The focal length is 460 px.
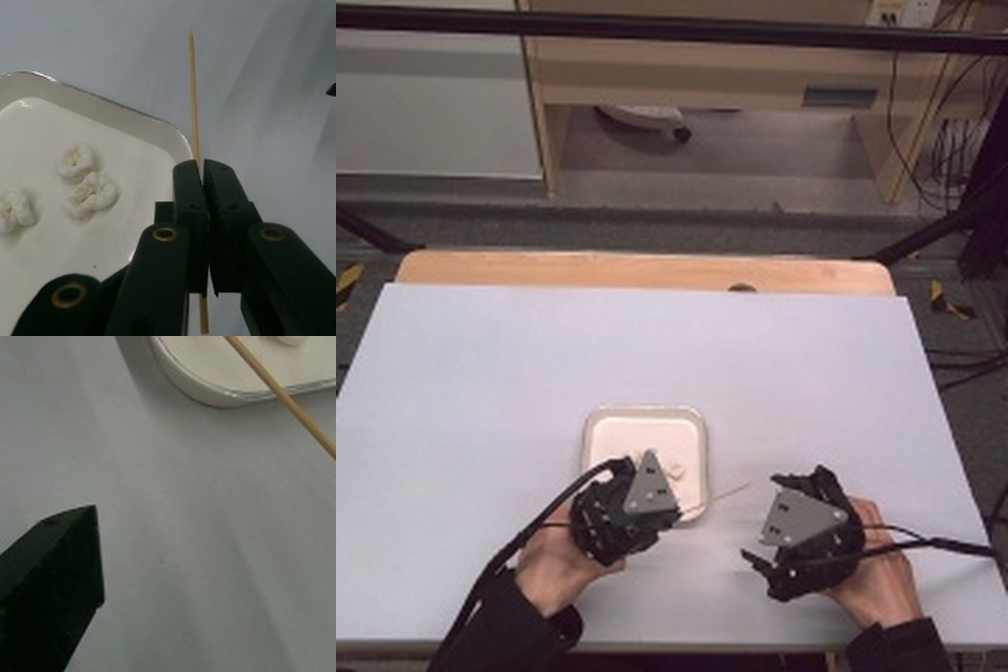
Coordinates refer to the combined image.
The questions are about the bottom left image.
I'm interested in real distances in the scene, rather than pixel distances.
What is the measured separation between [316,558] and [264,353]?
85 millimetres

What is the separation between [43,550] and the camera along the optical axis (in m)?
0.074

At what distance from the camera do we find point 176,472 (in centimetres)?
15.3

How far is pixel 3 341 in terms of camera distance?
0.154 m

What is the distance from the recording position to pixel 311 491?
6.53 inches

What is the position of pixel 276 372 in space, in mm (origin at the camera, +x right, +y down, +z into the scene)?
(44, -53, 179)

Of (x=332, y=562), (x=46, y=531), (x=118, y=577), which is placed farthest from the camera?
(x=332, y=562)

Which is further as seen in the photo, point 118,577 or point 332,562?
point 332,562

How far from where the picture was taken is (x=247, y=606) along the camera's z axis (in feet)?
0.469

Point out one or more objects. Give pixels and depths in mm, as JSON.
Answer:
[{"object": "tray", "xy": [215, 387], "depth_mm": 147}]

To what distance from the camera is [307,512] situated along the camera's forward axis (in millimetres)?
162

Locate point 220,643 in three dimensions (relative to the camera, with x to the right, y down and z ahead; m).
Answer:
(0.016, 0.042, 0.137)

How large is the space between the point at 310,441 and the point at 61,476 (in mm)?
95

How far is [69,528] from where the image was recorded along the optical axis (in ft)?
0.260

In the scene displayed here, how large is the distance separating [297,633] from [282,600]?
12 millimetres

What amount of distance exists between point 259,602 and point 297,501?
4.1cm

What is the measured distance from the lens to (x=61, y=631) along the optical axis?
78 millimetres

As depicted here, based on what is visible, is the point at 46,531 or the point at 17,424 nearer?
the point at 46,531
